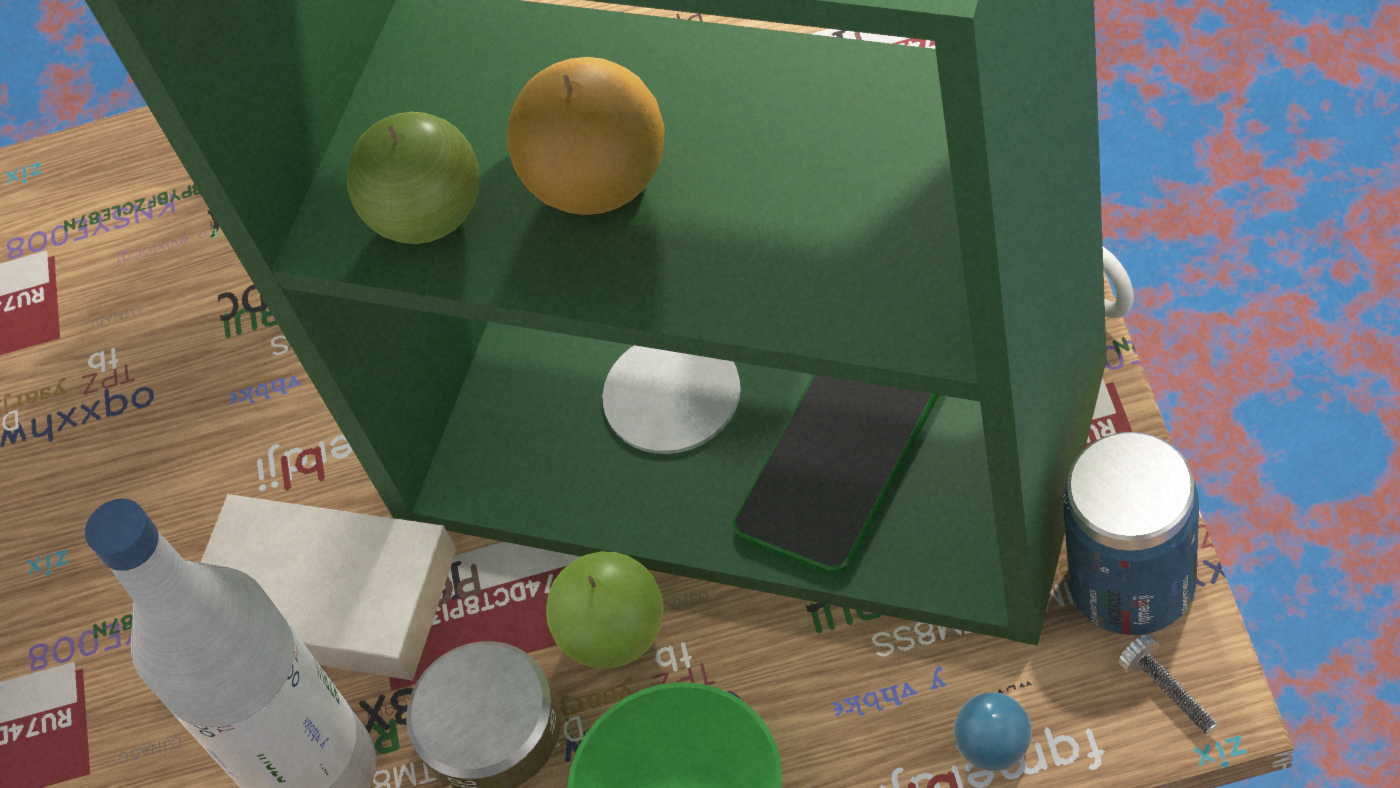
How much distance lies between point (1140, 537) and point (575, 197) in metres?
0.346

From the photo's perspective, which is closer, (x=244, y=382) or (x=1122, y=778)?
(x=1122, y=778)

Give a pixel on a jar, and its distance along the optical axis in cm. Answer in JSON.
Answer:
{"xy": [1131, 533], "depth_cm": 118.0}

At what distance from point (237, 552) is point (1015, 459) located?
51.4cm

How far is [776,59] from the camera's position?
1.180m

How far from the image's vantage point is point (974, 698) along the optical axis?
1.234m

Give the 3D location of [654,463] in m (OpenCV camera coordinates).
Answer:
(-0.028, 0.042, 1.371)

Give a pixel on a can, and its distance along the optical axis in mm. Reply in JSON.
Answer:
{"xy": [484, 717], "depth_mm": 1279}

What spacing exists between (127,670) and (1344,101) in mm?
1641

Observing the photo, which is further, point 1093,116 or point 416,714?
point 416,714

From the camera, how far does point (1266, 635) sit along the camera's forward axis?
2.200m

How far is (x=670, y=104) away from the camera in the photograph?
117.6 centimetres

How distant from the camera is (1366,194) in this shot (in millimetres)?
2448

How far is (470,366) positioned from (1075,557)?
1.374ft

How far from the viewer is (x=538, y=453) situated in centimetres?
138.9

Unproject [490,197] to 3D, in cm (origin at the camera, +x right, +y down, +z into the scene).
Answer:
(-10.8, -10.2, 116.4)

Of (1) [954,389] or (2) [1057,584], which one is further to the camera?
(2) [1057,584]

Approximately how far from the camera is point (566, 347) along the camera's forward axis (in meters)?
1.428

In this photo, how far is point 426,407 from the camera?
1.378 m
